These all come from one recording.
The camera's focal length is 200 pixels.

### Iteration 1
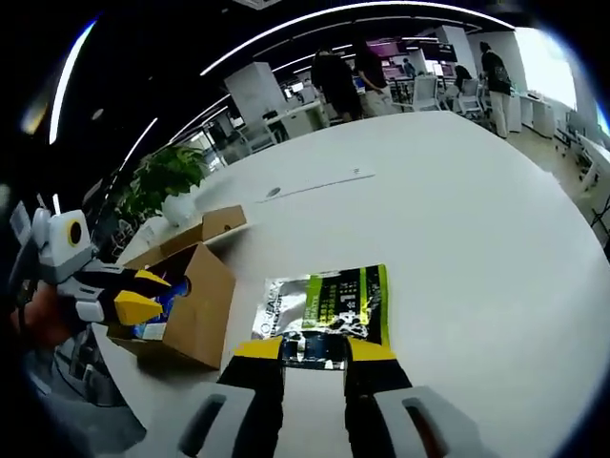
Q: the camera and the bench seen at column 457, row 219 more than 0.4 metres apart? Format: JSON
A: {"value": false}
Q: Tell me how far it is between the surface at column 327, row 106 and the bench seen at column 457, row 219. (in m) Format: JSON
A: {"value_m": 2.949}

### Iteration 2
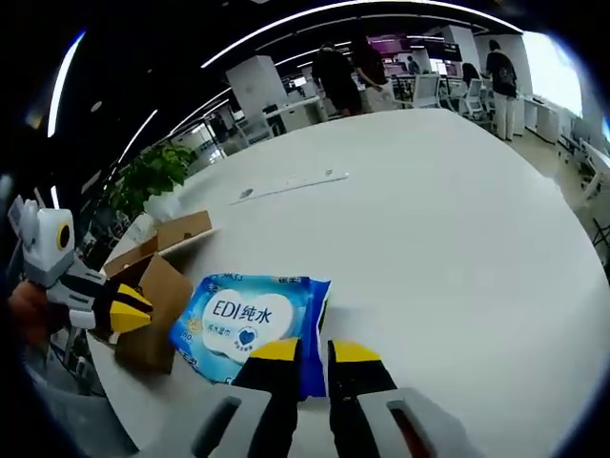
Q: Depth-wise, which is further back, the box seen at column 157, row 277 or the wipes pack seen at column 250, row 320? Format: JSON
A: {"value": "box"}
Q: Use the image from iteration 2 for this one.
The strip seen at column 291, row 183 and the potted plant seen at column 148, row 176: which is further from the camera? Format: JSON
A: {"value": "potted plant"}

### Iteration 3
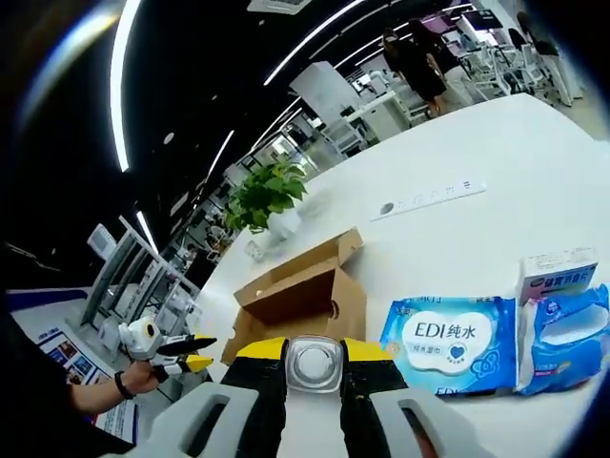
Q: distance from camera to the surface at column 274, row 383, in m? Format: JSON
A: {"value_m": 0.061}
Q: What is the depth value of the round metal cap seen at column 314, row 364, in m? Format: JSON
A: {"value_m": 0.086}
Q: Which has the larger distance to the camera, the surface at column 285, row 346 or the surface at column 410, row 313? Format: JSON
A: {"value": "surface at column 410, row 313"}
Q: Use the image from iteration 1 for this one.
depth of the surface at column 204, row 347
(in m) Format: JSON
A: {"value_m": 0.194}
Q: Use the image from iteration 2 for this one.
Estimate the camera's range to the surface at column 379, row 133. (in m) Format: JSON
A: {"value_m": 0.505}
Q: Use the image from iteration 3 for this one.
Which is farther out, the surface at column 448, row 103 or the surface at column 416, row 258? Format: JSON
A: {"value": "surface at column 448, row 103"}
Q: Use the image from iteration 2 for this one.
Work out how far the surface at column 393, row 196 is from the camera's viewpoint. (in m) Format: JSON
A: {"value_m": 0.283}
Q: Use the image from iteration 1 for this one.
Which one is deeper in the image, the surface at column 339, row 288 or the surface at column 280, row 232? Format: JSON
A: {"value": "surface at column 280, row 232"}
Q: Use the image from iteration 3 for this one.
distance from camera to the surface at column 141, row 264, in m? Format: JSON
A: {"value_m": 2.748}
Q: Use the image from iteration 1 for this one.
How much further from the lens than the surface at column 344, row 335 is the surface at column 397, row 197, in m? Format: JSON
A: {"value_m": 0.122}
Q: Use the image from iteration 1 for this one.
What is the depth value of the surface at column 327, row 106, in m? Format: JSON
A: {"value_m": 2.420}
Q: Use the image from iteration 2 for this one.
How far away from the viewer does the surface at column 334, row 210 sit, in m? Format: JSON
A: {"value_m": 0.304}
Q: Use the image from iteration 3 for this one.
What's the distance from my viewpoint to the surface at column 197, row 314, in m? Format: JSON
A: {"value_m": 1.025}
